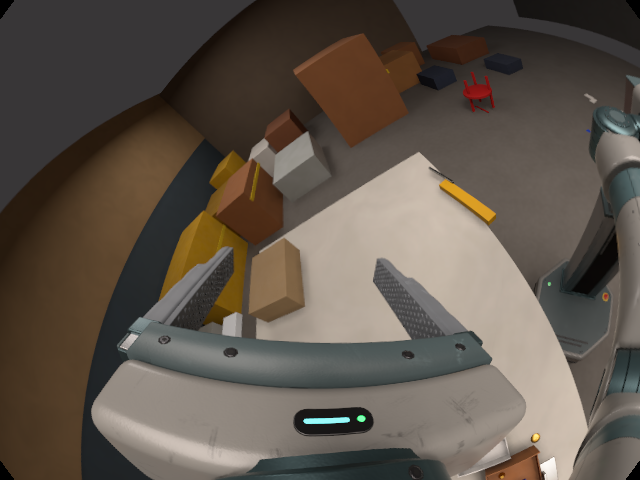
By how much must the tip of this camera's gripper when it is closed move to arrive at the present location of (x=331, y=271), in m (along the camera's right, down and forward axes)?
(0.069, 0.131, 0.931)

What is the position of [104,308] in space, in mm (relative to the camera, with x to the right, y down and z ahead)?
(-2349, 747, 1705)

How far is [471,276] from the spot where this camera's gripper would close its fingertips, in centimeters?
76.2

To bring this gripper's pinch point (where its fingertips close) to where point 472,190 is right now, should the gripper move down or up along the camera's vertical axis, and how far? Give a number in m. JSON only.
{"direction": "up", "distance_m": 0.455}

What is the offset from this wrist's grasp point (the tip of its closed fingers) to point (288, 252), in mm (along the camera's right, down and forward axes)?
(-155, 44, 1037)

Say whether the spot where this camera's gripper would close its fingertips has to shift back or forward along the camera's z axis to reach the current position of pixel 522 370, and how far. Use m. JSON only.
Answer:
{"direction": "forward", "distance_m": 0.230}

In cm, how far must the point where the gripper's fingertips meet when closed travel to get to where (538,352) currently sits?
78.2

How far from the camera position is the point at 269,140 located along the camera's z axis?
396.1 cm

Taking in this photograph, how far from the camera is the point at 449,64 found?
3135mm

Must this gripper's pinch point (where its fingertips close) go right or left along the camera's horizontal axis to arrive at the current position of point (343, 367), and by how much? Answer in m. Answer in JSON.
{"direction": "right", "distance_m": 0.020}

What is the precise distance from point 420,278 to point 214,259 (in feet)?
2.74

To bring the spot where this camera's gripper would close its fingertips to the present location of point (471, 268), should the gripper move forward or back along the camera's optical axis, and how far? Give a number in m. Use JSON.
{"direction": "forward", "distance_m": 0.522}

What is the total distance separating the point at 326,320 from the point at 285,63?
5387 millimetres

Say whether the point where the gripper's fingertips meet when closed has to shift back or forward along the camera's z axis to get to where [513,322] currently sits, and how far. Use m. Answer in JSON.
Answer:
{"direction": "forward", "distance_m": 0.330}

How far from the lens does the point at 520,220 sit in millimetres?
1309

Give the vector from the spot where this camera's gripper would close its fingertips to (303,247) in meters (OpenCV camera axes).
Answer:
(-0.084, 0.021, 1.161)

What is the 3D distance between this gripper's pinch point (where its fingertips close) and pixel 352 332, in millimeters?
778

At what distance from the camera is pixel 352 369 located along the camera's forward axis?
63mm

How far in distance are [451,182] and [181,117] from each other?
238.22 inches

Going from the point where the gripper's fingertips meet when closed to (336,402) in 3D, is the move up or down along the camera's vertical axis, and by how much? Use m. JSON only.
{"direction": "down", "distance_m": 0.018}
